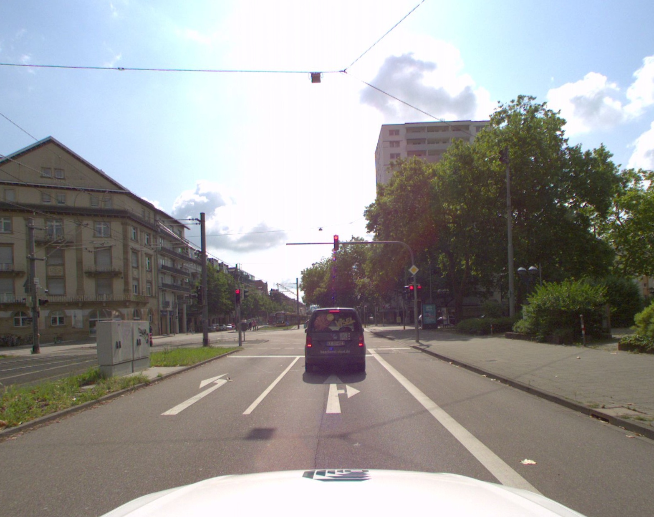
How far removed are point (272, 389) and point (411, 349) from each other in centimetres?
1082

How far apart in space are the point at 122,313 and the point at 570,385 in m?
53.1

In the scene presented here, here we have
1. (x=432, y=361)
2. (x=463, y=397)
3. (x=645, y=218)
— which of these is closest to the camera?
(x=463, y=397)

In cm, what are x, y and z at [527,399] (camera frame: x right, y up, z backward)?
(360, -250, -695)

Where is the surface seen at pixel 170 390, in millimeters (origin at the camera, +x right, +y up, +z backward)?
(-3456, -2874, -8656)

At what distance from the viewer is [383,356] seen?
1531 cm

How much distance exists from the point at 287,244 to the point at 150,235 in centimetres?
4366

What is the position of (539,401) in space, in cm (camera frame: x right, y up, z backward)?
(371, -247, -677)

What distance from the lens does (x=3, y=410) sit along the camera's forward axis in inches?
256

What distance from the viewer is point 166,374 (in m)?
10.4

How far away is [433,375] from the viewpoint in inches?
398

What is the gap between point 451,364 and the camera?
40.5 feet

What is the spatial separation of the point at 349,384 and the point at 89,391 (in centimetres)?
536

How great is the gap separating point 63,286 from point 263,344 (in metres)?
37.7

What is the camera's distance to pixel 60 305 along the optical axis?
4826 centimetres

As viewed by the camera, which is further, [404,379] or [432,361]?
[432,361]

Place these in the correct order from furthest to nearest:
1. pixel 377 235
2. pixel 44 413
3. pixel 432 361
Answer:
pixel 377 235
pixel 432 361
pixel 44 413

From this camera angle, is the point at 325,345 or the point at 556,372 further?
the point at 325,345

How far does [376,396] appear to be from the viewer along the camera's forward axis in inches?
298

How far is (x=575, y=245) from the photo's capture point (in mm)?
37541

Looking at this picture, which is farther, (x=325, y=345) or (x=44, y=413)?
(x=325, y=345)

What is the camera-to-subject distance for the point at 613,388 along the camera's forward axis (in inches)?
276

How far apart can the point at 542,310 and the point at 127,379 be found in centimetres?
1600
